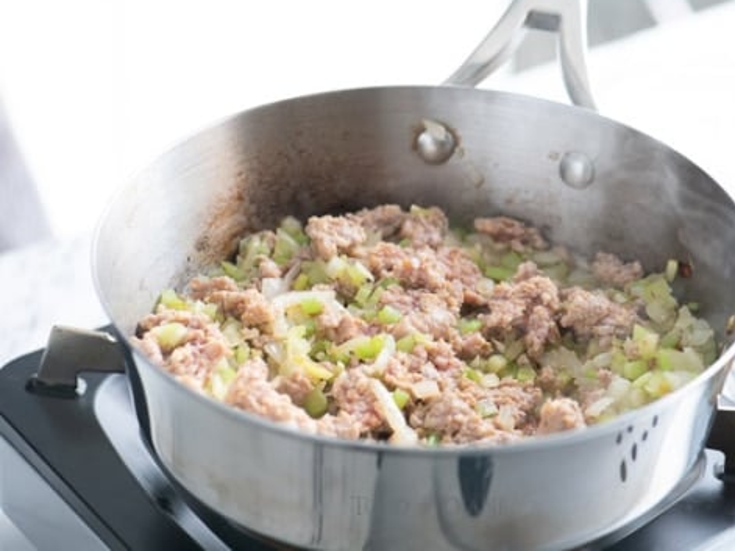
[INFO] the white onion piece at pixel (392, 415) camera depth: 0.68m.
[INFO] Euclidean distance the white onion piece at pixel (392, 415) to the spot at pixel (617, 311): 0.11m.
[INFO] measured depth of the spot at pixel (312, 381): 0.70m.
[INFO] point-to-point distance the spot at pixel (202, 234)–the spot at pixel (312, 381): 0.11m.
